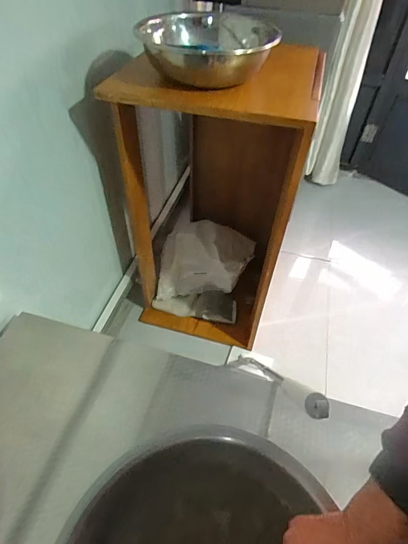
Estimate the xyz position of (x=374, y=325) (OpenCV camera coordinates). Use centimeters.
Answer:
(106.6, 33.7, 208.7)

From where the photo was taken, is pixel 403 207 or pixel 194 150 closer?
pixel 194 150

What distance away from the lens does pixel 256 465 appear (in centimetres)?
49.3

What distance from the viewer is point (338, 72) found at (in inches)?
65.02

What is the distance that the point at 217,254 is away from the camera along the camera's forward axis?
1.269 meters

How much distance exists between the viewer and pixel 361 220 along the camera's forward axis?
2177mm

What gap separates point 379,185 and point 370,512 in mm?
2164

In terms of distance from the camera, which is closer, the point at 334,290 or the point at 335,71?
the point at 335,71

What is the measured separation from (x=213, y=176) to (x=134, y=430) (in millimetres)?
1258

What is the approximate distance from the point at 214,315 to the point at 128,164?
66.8 cm

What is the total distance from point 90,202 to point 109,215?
8.6 centimetres

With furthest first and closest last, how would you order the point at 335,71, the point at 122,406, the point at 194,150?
the point at 335,71 → the point at 194,150 → the point at 122,406

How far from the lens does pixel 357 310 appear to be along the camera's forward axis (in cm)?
214.2

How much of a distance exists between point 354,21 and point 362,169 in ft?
2.838

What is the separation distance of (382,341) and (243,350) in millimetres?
1220

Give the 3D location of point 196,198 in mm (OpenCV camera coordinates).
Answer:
(-40, -379, 1715)

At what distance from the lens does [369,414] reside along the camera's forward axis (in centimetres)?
58.7

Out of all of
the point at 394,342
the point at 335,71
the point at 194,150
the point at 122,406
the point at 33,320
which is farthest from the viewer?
the point at 394,342

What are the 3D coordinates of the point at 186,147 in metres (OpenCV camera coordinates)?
(-0.077, -0.547, 1.468)

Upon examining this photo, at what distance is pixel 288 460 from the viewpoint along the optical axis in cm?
43.7

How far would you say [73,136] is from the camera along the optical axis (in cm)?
87.0

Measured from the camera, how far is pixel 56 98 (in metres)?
0.776

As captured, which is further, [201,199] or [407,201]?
[407,201]
